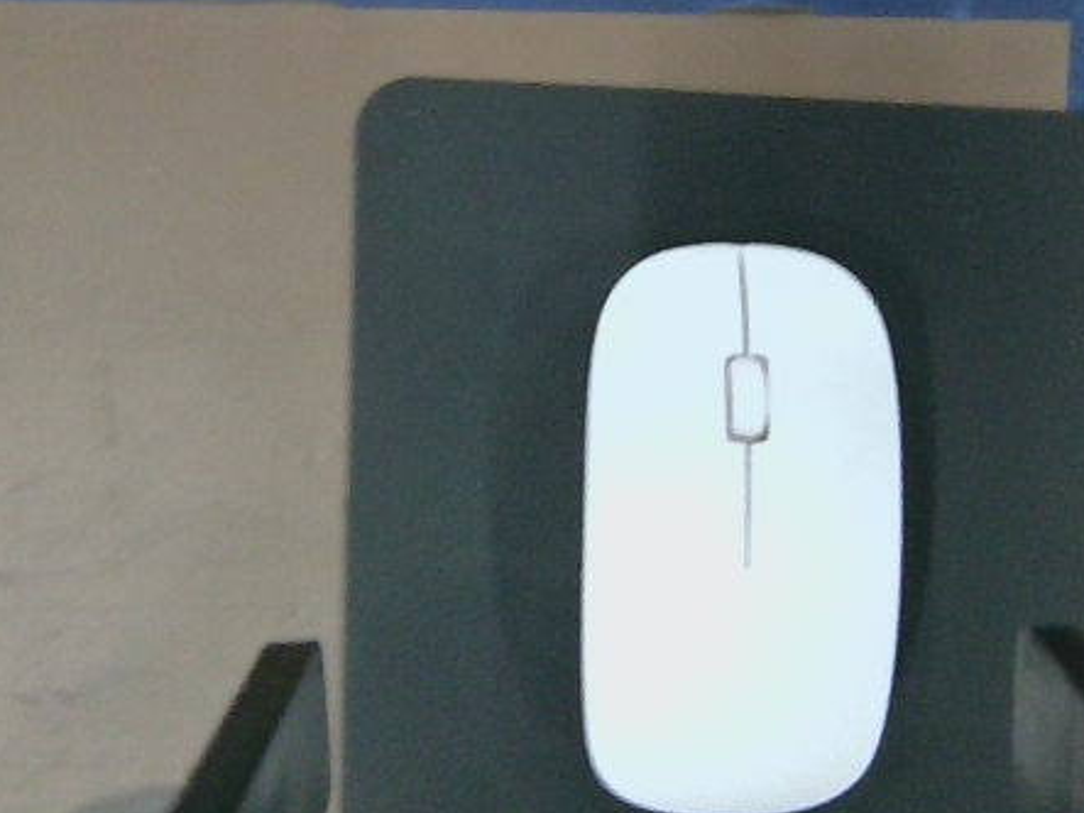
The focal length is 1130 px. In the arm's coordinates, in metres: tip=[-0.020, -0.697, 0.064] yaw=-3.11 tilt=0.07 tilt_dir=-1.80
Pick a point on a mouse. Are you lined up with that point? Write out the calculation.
Mouse: pixel (740, 513)
Spot straight below the gripper: (645, 575)
Gap right in the image ≈ 0.016 m
Gap up in the image ≈ 0.011 m
Image right, in the arm's axes = (cos(yaw), sin(yaw)) = (cos(-3.11), sin(-3.11)) = (-1.000, -0.032)
Image up, in the arm's axes = (-sin(yaw), cos(yaw)) = (0.032, -1.000)
Move = gap right × image right + gap up × image up = 0.016 × (-1.000, -0.032) + 0.011 × (0.032, -1.000) = (-0.016, -0.012) m
Target = tip + move = (-0.020, -0.697) + (-0.016, -0.012) = (-0.036, -0.709) m
Distance to move = √((-0.016)² + (-0.012)²) = 0.02000 m
Lined up (within 0.02 m)? 0.02000 ≥ 0.02, so no
